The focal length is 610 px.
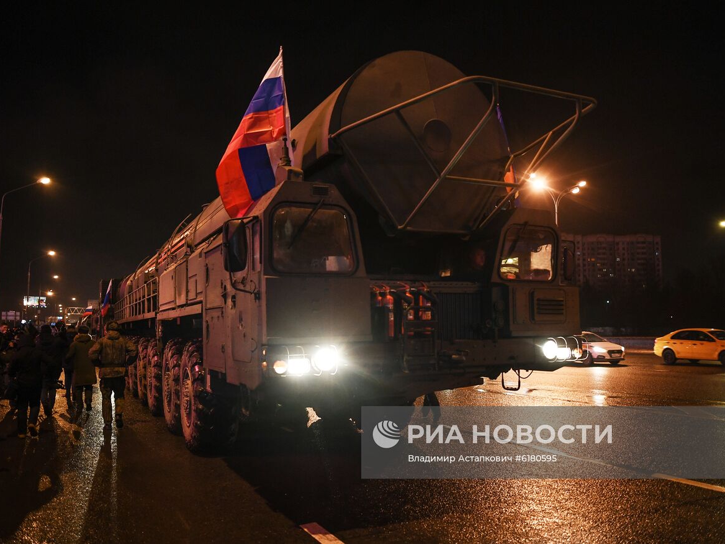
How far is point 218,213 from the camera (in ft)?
28.7

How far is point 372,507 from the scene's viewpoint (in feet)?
16.8

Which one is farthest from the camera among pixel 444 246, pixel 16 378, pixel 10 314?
pixel 10 314

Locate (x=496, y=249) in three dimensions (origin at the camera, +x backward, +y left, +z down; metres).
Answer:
(-6.60, -1.45, -0.24)

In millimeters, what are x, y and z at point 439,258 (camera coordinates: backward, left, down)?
(-7060, -895, -163)

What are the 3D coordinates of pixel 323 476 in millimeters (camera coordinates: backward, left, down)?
(-6195, 394, 2077)

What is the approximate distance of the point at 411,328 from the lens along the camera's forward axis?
19.1 ft

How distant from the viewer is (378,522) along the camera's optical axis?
15.5 feet

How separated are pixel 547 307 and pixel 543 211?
43.1 inches

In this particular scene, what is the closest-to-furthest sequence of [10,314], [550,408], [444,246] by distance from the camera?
[444,246] → [550,408] → [10,314]

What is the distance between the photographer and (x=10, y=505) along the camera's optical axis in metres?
5.40

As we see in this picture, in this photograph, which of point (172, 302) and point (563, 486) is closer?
point (563, 486)

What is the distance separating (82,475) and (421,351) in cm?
385

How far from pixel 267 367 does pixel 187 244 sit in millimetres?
4793

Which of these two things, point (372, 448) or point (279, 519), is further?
point (372, 448)

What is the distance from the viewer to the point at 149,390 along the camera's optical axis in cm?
1084

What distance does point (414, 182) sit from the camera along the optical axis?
635cm

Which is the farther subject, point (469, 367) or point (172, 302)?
point (172, 302)

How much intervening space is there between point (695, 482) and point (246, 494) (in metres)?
4.24

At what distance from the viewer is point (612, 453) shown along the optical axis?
7.17 meters

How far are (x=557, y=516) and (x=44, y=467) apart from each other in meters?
5.54

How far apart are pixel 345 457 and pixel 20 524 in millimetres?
3400

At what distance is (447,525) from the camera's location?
15.2ft
